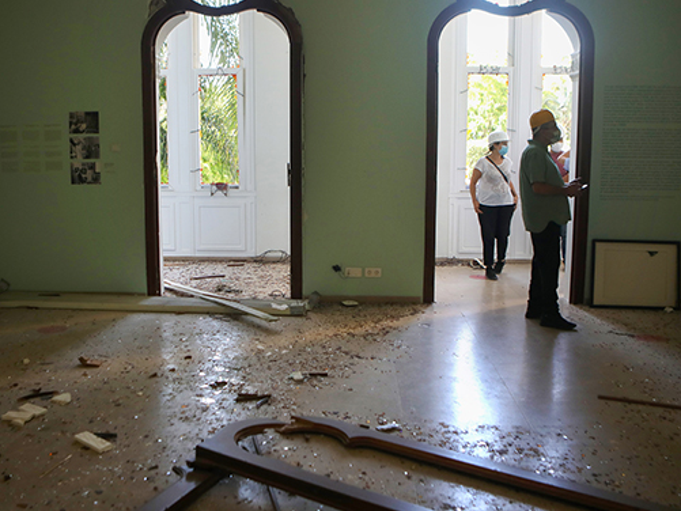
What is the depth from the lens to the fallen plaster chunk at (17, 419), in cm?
300.4
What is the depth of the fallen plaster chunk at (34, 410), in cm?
309.4
